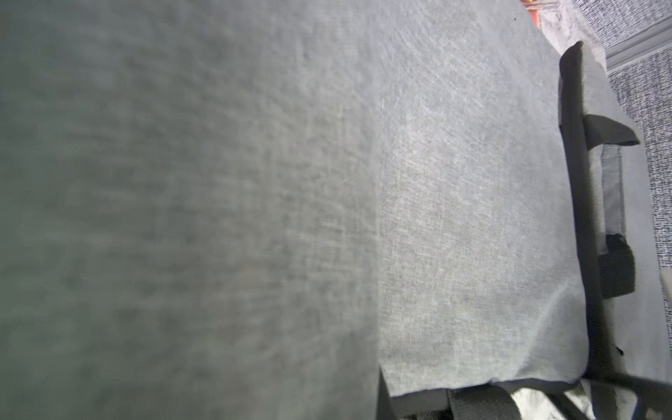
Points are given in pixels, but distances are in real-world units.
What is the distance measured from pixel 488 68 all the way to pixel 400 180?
10.3 cm

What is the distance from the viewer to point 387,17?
0.329 feet

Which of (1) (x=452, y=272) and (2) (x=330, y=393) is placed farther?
(1) (x=452, y=272)

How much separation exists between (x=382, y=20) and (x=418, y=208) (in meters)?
0.076

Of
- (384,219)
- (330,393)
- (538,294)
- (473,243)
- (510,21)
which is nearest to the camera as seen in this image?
(330,393)

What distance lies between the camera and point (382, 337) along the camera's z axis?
9.7 cm

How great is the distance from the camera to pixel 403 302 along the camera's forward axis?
101 millimetres

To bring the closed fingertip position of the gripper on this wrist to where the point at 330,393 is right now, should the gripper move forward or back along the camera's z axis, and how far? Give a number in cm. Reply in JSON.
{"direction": "back", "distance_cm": 3.1}

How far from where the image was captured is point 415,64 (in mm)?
112

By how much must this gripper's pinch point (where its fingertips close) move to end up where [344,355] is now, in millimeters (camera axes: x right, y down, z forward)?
(1, -8, -22)

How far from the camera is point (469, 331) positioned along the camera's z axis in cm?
11.6

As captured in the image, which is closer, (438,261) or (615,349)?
(438,261)

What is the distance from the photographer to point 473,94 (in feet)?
0.443

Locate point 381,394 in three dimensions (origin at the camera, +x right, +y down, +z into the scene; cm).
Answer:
(1.2, 4.7, 6.5)

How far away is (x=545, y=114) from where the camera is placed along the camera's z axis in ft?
0.670

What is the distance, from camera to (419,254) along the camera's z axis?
10.5 cm

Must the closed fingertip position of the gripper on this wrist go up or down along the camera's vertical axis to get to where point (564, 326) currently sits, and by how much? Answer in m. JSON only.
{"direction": "down", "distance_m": 0.030}

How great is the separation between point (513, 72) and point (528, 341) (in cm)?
16.8

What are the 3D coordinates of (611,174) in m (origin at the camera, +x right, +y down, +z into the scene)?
(0.277, -0.035, 0.239)

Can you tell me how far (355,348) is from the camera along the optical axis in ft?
0.251

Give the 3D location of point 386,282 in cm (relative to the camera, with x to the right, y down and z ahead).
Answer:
(1.9, 2.8, 9.9)

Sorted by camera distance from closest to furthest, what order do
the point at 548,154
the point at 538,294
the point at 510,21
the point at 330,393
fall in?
the point at 330,393 → the point at 538,294 → the point at 510,21 → the point at 548,154

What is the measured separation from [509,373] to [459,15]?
18.5cm

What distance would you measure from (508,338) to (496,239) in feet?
0.168

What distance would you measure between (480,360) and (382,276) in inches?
2.85

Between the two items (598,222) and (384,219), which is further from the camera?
(598,222)

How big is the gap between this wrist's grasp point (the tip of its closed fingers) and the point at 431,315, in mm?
43
